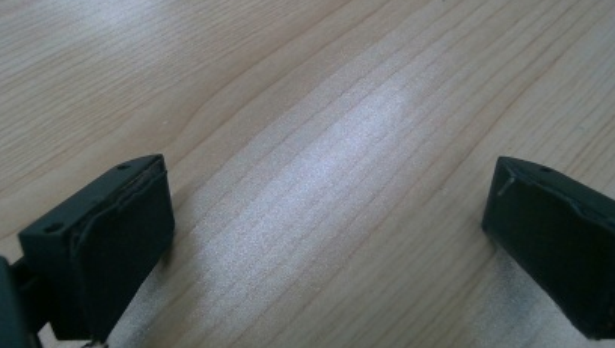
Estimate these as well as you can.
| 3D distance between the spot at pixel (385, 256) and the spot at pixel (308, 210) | 1.1 in. |
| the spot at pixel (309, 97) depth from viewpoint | 4.7 in. |
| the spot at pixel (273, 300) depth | 3.6 in. |
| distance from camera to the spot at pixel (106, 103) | 4.6 in. |
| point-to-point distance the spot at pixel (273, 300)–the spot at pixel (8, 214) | 3.4 in. |
